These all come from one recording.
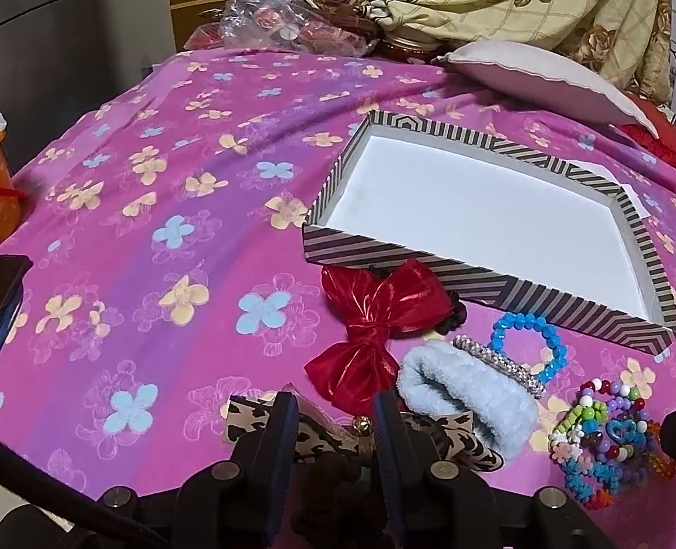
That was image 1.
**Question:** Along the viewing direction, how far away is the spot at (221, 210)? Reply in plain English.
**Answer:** Depth: 31.7 centimetres.

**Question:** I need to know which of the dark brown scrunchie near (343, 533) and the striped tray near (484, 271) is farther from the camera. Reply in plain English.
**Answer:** The striped tray, it's more distant.

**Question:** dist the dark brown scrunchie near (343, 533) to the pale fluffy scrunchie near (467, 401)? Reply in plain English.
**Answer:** Looks like 8.5 centimetres.

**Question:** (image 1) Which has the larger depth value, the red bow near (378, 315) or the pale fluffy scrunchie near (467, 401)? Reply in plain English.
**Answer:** That would be the red bow.

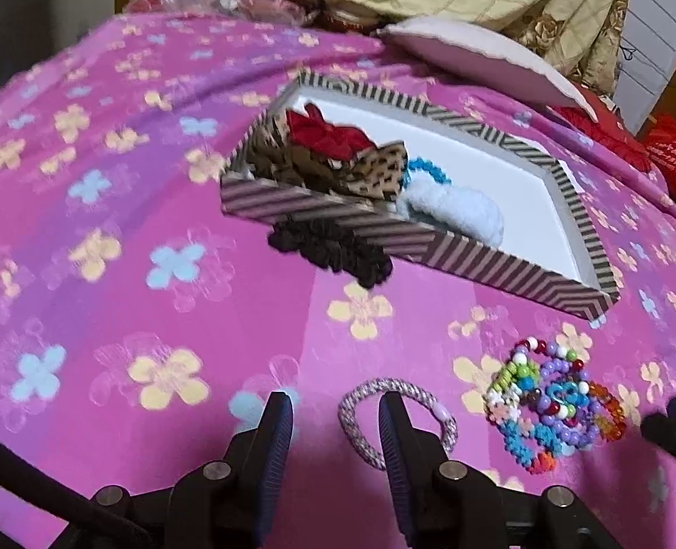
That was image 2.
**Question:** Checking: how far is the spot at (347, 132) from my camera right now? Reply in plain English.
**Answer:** I'd say 31.5 centimetres.

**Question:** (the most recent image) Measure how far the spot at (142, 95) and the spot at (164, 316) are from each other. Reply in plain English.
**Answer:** Roughly 28.3 centimetres in a straight line.

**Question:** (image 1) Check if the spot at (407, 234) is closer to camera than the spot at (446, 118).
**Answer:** yep

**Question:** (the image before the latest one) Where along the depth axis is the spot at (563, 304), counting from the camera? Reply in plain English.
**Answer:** 22.2 centimetres.

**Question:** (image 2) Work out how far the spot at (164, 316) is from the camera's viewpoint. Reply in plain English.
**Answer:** Maybe 19.0 centimetres.

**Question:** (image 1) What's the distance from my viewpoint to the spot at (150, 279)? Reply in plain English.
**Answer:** That's 26.1 centimetres.

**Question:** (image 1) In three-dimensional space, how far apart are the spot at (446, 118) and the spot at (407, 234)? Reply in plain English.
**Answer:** Roughly 27.4 centimetres in a straight line.

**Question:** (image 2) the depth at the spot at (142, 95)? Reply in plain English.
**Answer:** 32.0 centimetres or so.

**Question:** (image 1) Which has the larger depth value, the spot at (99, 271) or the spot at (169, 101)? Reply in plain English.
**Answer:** I'd go with the spot at (169, 101).

